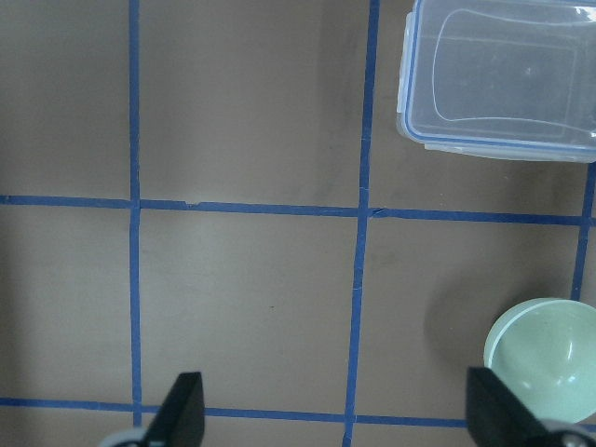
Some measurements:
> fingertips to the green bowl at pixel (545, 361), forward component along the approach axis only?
I'd say 30.7 cm.
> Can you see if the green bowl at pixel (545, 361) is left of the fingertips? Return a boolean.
False
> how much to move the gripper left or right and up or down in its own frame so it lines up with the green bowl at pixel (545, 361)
The gripper should go 25.9 cm to the right and 13.0 cm down.
